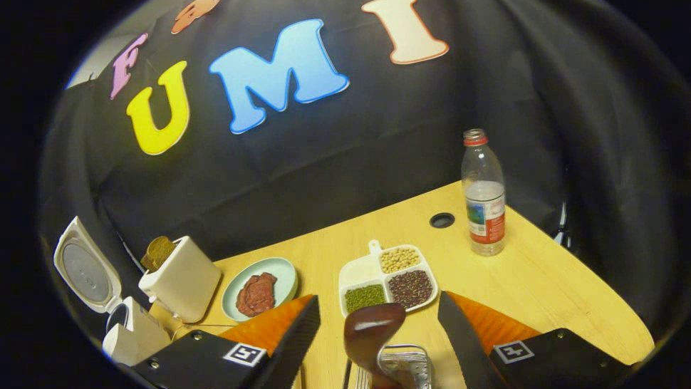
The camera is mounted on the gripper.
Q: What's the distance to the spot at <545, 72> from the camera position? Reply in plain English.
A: 355 millimetres.
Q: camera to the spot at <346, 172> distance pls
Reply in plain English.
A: Close to 612 millimetres.
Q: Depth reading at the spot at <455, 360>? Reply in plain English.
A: Roughly 179 millimetres.
